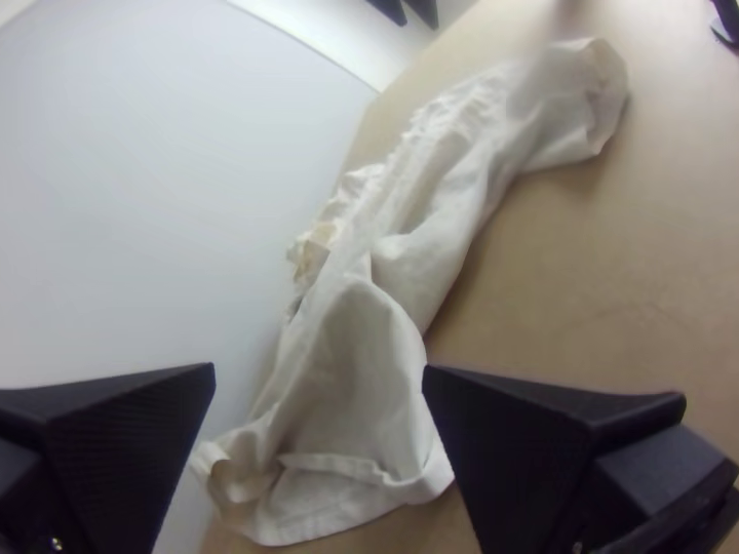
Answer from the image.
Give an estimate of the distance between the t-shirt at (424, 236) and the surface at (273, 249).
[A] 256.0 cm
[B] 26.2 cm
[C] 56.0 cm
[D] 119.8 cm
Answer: C
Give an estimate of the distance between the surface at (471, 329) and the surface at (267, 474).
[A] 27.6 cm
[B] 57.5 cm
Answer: A
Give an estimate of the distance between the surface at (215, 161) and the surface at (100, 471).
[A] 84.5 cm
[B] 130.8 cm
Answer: A
